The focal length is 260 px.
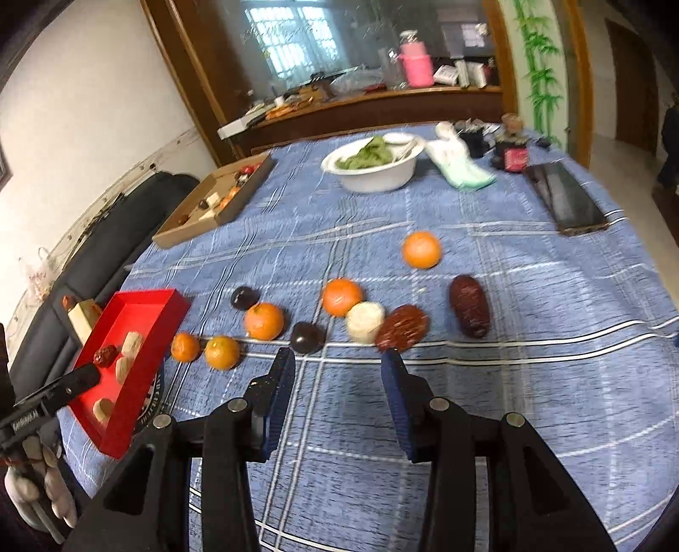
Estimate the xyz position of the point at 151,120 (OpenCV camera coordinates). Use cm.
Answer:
(-112.3, -98.9, 101.5)

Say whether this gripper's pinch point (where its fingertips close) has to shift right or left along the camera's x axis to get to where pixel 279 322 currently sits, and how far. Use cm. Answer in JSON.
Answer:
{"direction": "left", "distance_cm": 5.2}

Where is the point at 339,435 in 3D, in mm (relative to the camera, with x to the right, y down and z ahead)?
(1, 100, 154)

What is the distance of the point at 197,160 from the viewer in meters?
1.357

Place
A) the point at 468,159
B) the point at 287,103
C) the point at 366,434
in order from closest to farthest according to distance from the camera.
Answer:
the point at 366,434
the point at 468,159
the point at 287,103

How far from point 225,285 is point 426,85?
736mm

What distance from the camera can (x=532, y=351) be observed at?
0.145 meters

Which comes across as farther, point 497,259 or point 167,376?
point 167,376

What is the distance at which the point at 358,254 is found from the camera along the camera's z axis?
273mm

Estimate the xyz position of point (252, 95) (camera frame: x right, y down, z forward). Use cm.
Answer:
(-45.0, -99.0, 103.3)

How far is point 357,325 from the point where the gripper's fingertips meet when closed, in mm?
66

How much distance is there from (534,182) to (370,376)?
0.323m

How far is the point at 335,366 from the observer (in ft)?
0.631

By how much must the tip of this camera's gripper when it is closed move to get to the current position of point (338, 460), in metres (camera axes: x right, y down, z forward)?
(-0.002, 0.076, 0.012)

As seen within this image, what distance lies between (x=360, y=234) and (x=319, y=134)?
0.700 meters

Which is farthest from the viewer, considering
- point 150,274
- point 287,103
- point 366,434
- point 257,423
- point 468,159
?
point 287,103

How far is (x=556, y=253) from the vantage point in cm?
18.9

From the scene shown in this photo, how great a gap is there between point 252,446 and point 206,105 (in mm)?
1631

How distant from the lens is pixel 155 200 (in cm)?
103.5

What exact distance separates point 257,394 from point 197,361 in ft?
0.656

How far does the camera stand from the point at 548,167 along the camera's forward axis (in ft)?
0.831

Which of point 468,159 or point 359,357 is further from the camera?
point 468,159

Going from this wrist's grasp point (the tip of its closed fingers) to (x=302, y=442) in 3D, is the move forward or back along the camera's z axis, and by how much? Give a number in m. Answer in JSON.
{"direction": "forward", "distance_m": 0.027}

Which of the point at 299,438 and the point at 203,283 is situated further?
the point at 203,283

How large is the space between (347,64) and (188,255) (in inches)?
37.26

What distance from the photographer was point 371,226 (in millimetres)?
297

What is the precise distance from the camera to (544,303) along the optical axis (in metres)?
0.163
